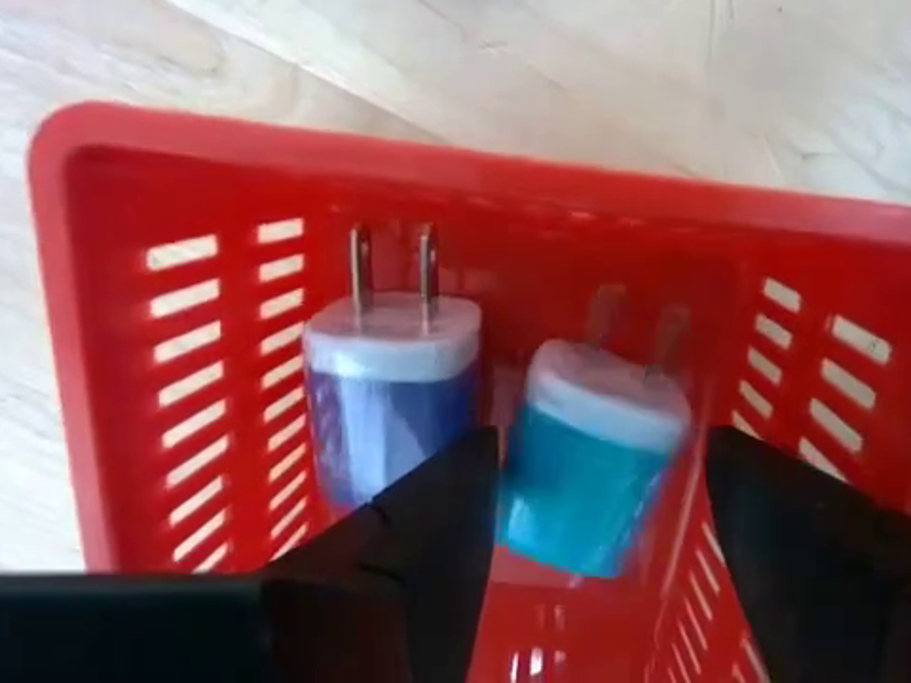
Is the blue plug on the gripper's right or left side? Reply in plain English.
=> Left, judging by the image.
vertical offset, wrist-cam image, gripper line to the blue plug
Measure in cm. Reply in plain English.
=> It's 1.3 cm up.
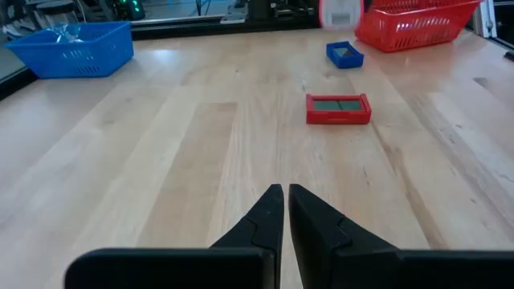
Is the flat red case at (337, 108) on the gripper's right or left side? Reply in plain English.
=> Right, judging by the image.
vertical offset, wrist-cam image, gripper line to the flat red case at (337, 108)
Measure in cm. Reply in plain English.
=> It's 0.3 cm up.
